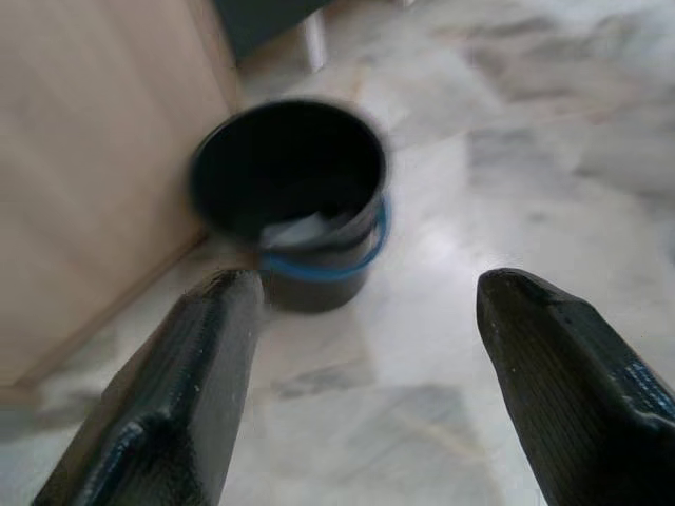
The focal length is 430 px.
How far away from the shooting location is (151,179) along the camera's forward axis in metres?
0.646

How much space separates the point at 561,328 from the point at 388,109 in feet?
3.362

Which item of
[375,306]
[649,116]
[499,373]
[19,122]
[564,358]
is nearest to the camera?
[564,358]

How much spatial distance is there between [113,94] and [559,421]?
1.999 feet

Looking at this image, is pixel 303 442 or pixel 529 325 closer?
pixel 529 325

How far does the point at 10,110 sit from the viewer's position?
46.3 centimetres

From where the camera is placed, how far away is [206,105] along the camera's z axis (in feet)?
2.114

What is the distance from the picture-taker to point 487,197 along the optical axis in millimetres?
877

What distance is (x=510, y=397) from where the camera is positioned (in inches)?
3.37

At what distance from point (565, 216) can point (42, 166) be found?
0.881 meters

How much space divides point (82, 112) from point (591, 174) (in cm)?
92.2

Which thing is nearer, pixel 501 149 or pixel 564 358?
pixel 564 358

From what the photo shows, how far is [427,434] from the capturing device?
65.5 cm

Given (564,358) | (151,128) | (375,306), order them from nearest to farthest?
(564,358)
(151,128)
(375,306)

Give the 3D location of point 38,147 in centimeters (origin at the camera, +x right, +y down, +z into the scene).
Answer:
(-35.8, -12.9, 50.4)

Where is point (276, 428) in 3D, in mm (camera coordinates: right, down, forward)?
(-100, 276, 679)

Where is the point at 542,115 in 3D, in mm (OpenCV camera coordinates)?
(469, -323, 978)

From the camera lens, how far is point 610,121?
0.956 metres

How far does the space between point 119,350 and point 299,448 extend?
38.9cm

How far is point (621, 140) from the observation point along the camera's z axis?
928 millimetres

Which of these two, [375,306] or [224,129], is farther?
[375,306]

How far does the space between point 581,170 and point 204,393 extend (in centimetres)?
101.1

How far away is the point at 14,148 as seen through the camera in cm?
48.5
